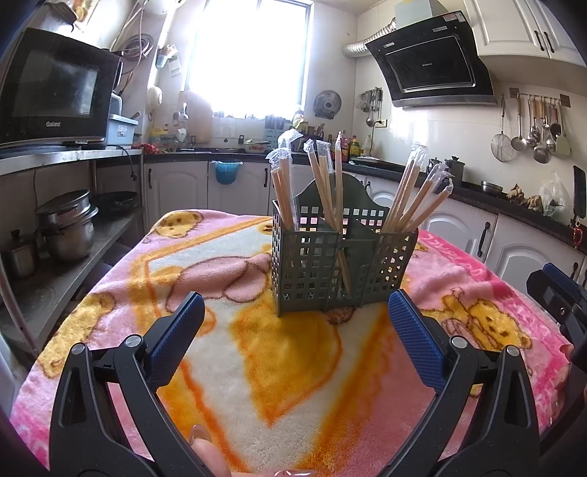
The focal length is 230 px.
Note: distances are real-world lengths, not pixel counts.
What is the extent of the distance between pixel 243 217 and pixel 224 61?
1.878 m

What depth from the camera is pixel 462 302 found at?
0.924 ft

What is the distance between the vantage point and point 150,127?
1.405 metres

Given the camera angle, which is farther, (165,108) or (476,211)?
(165,108)

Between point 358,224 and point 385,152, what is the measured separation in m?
1.745

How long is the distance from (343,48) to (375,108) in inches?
33.09

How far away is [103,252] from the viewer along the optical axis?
0.616 m

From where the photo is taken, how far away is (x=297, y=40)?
170.4cm

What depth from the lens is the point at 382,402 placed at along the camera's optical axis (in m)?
0.143

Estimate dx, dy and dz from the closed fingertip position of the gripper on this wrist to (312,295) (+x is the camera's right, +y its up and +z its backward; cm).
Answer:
(2.3, -3.8, -13.2)

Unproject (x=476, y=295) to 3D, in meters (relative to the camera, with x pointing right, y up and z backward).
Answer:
(0.329, -0.111, -0.295)

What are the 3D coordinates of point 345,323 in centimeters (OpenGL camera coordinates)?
(6.1, -10.5, -24.7)

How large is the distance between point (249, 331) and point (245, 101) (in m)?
2.048

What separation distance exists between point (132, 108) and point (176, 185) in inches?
29.58

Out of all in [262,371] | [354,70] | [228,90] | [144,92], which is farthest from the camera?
[354,70]

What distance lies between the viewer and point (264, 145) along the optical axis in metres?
1.714

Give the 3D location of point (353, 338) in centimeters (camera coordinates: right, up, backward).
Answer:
(6.7, -11.5, -22.4)

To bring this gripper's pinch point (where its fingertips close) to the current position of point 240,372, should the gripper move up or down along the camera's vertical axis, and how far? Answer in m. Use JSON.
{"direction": "down", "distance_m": 0.090}

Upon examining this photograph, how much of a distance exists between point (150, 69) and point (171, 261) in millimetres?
1677

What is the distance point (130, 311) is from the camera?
8.40 inches

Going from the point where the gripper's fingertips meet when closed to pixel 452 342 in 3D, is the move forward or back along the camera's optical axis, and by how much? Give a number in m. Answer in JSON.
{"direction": "back", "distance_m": 0.071}

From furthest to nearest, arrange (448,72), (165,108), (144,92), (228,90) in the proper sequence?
(228,90), (165,108), (144,92), (448,72)

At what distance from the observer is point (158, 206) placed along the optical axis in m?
1.247

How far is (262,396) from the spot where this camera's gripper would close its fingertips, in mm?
104

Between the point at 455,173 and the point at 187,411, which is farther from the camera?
the point at 455,173

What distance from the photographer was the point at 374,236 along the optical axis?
0.828 ft

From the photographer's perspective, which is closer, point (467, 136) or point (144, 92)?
point (467, 136)
